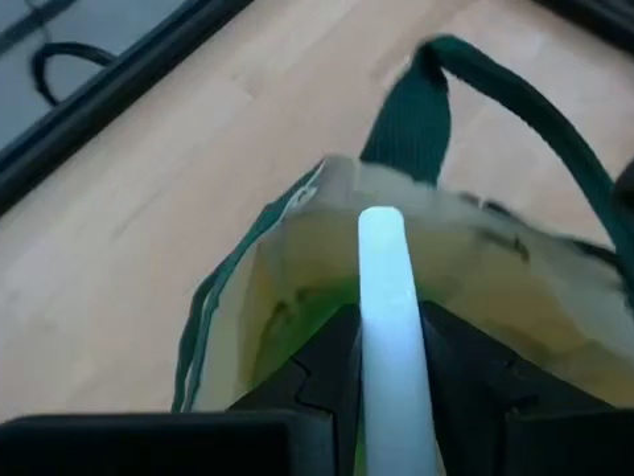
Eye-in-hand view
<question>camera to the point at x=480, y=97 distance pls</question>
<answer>31.1 centimeters</answer>
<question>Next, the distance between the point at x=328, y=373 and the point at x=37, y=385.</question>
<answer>23.7 centimeters</answer>
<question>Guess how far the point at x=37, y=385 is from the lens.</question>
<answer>23.9 centimeters</answer>
